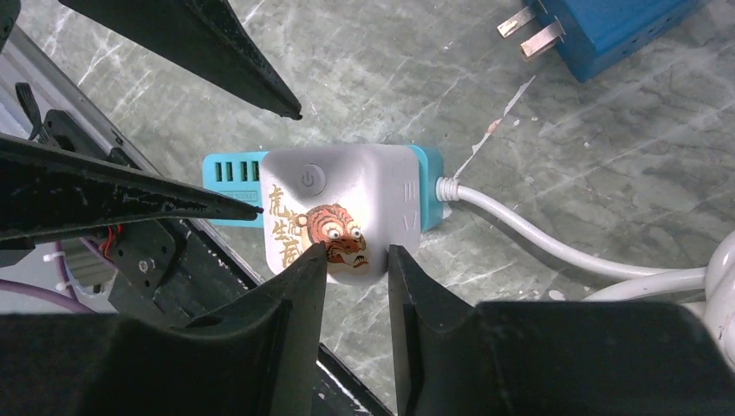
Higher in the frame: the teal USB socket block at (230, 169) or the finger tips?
The teal USB socket block at (230, 169).
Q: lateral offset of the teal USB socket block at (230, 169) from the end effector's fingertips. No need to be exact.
9cm to the left.
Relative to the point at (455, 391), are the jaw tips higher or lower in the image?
Higher.
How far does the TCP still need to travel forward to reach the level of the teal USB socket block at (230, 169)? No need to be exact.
10cm.
